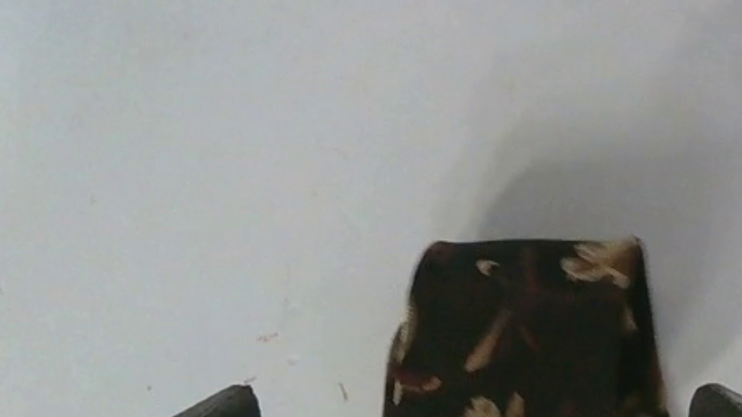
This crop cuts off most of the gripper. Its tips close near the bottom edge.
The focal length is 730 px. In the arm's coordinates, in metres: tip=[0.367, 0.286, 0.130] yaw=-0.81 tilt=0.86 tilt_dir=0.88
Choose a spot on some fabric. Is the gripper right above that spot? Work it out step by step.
Fabric: at (524, 402)
Where the gripper would land: (498, 368)
Gap right in the picture ~ 0.008 m
Gap up in the picture ~ -0.009 m
Picture right, in the arm's axes = (cos(yaw), sin(yaw)) = (cos(-0.81), sin(-0.81)) = (0.689, -0.724)
Picture up, in the arm's axes = (-sin(yaw), cos(yaw)) = (0.724, 0.689)
Move = gap right * picture right + gap up * picture up = 0.008 * (0.689, -0.724) + (-0.009) * (0.724, 0.689) = (-0.001, -0.012) m
Target = tip + move = (0.367, 0.286) + (-0.001, -0.012) = (0.366, 0.274) m
Distance to move = sqrt((-0.001)**2 + (-0.012)**2) = 0.012 m
Lined up (within 0.02 m)? 0.012 < 0.02, so yes
